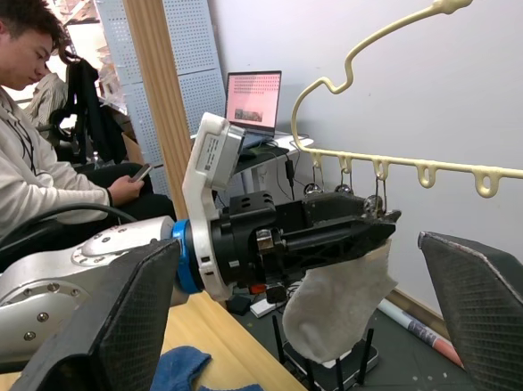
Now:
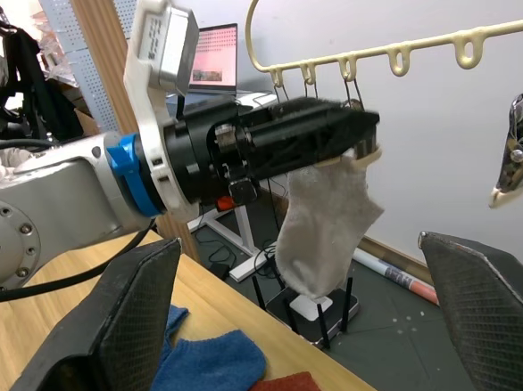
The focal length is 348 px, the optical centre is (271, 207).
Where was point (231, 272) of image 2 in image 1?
[252, 306]
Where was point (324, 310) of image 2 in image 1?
[342, 358]
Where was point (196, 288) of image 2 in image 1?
[220, 333]
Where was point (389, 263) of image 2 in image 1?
[413, 316]
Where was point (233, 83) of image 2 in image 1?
[272, 124]
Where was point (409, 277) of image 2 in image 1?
[433, 334]
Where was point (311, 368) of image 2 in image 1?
out of view
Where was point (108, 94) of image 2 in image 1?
[160, 143]
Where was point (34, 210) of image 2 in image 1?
[98, 275]
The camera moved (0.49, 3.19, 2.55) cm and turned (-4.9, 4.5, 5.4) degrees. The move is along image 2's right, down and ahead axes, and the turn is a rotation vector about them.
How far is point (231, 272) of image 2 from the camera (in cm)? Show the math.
Same point in image 1: (252, 306)
Lens distortion: small
With the camera's turn undone = (252, 306) rotated by (4.9, -4.5, -5.4) degrees = (233, 278)
Parallax in y = 278 - 272 = 6 px, too small to triangulate
Depth by eye ≈ 129.4 cm
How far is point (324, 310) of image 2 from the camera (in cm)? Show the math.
Same point in image 1: (342, 358)
Lens distortion: small
With the camera's turn undone = (342, 358) rotated by (4.9, -4.5, -5.4) degrees = (324, 316)
Parallax in y = 316 - 310 = 6 px, too small to triangulate
Depth by eye ≈ 105.4 cm
